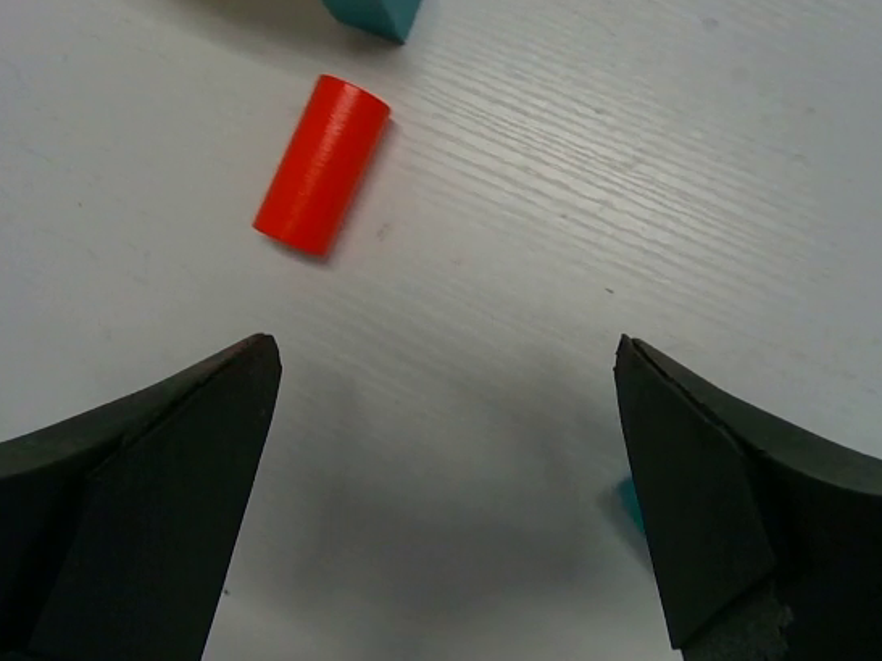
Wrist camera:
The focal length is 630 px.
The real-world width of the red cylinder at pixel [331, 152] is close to 2.3 centimetres.
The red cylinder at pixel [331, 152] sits 18.3 centimetres from the camera.
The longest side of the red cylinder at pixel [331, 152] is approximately 5.0 centimetres.
